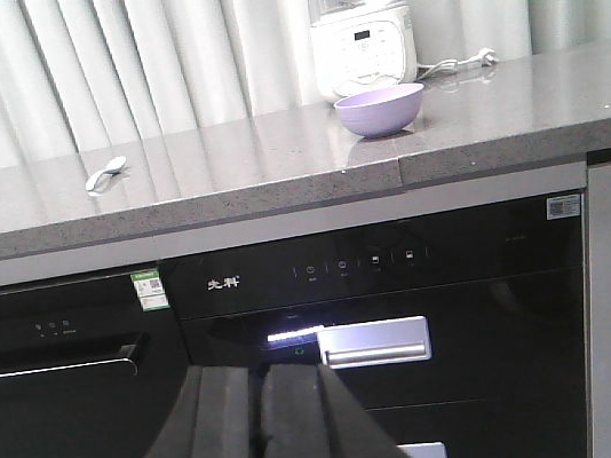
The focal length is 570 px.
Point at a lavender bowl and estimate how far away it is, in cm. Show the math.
Pixel: (374, 113)
Endpoints: (342, 121), (420, 103)
Size in pixels = sqrt((420 - 342)^2 + (121 - 103)^2) = 80 px
Actual size ≈ 11.3 cm
Distance from the camera = focal length * actual size / size in pixels = 570 * 11.3 / 80 = 80.5 cm
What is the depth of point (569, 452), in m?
0.894
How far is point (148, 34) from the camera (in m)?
1.332
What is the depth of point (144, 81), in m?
1.391
